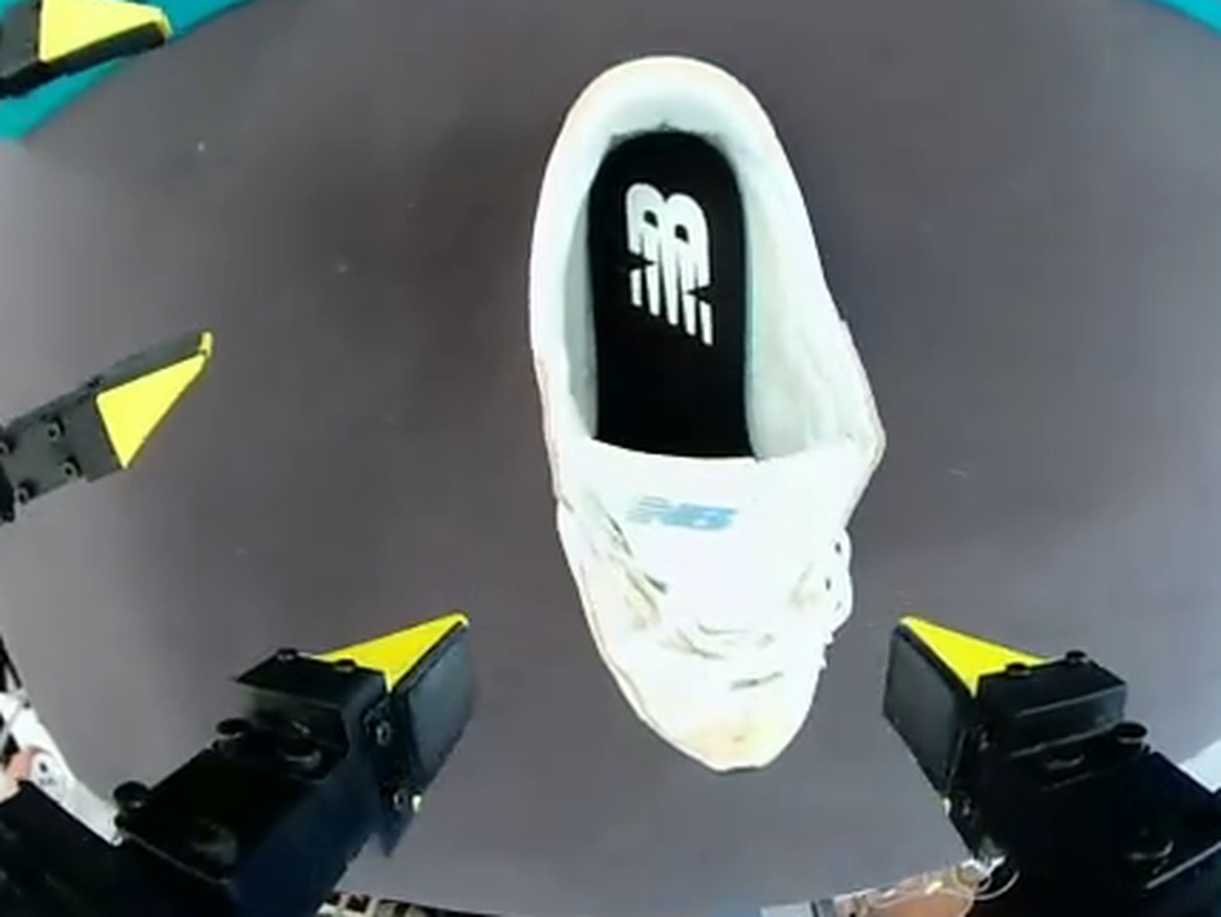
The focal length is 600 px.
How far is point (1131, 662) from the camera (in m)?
0.316
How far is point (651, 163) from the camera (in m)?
0.201
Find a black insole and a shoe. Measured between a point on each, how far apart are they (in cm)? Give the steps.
Black insole: at (665, 217), depth ≈ 20.7 cm
Shoe: at (711, 415), depth ≈ 22.3 cm
Offset in the image plane ≈ 7.3 cm
Depth offset = 22.3 - 20.7 = 1.6 cm
Straight-line distance = √(offset in the image plane² + depth offset²) = √(7.3² + 1.6²) = 7.5 cm
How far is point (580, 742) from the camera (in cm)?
29.5
